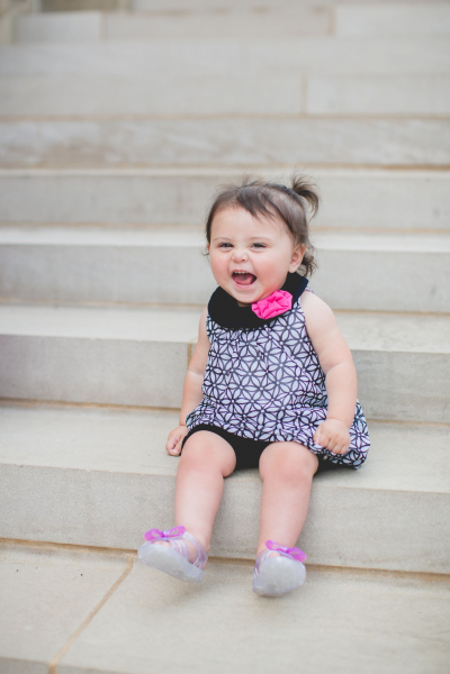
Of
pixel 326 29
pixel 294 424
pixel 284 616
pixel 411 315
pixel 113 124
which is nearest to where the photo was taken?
pixel 284 616

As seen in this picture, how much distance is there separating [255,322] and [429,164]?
6.34 feet

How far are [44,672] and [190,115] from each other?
2.99m

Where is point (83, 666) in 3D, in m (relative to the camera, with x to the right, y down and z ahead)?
(-0.29, 0.68, 1.24)

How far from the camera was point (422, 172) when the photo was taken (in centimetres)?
313

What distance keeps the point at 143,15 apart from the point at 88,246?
119 inches

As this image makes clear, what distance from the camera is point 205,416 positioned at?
1.72 metres

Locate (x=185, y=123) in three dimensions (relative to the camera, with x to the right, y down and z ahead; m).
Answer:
(-0.22, -1.19, 3.38)

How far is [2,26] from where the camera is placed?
450 centimetres

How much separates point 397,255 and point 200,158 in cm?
143

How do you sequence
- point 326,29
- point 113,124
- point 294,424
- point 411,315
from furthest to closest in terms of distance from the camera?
point 326,29 > point 113,124 > point 411,315 > point 294,424

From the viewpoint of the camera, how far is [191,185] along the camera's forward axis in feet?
9.62

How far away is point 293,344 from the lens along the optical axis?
171 centimetres

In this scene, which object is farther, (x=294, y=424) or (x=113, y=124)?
(x=113, y=124)

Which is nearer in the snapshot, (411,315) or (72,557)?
(72,557)

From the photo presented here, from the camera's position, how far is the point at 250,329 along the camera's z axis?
174cm

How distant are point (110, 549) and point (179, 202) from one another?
179 centimetres

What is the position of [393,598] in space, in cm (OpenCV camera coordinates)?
(42, 65, 149)

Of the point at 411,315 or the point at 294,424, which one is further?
the point at 411,315

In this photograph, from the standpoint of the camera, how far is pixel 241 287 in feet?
5.57

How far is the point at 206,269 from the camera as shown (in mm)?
2508

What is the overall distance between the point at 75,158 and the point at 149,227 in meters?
0.79

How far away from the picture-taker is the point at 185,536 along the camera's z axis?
56.0 inches
